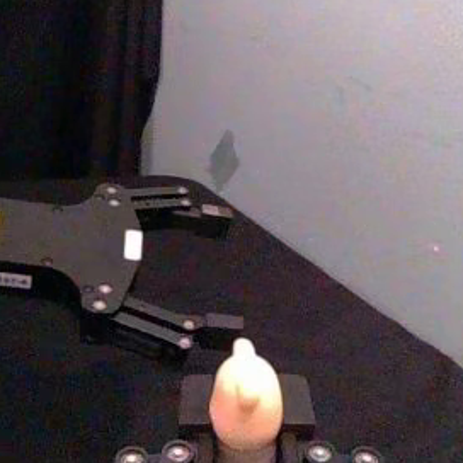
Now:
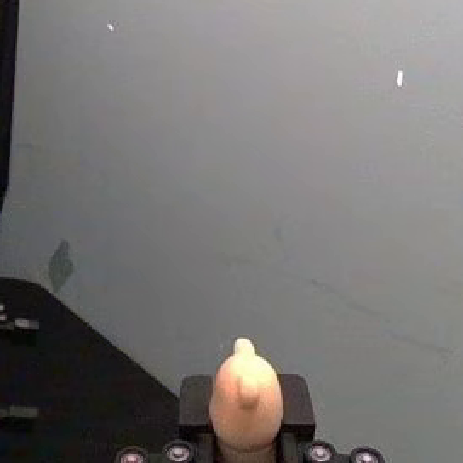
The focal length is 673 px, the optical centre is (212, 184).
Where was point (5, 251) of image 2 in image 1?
[160, 145]
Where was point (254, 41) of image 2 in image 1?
out of view
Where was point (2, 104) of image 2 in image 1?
out of view
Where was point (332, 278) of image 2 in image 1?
out of view
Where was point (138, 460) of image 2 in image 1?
on the gripper
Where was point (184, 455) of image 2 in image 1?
on the gripper
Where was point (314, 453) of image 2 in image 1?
on the gripper
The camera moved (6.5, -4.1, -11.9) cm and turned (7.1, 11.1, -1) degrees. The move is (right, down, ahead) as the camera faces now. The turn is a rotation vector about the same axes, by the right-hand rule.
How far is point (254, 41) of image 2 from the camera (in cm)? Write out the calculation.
Match in image 1: out of view, so can't triangulate
Estimated depth: about 62.6 cm
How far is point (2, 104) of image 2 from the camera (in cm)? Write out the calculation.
Match in image 1: out of view, so can't triangulate
Estimated depth: about 102.6 cm
